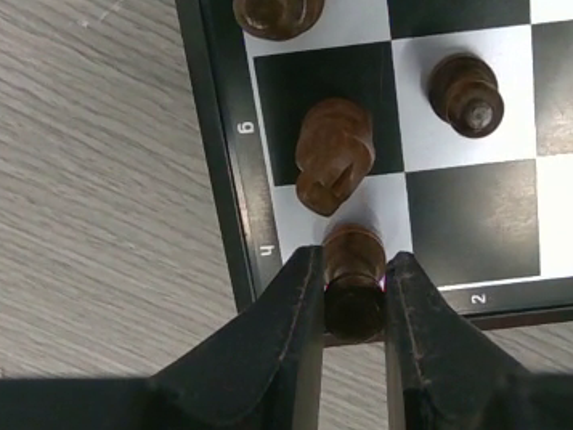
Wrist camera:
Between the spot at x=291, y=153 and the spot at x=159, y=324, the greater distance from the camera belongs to the spot at x=159, y=324.
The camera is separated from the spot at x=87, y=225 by 196 mm.
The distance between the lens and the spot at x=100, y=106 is 183 mm.
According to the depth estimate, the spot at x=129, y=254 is 198 mm from the camera.
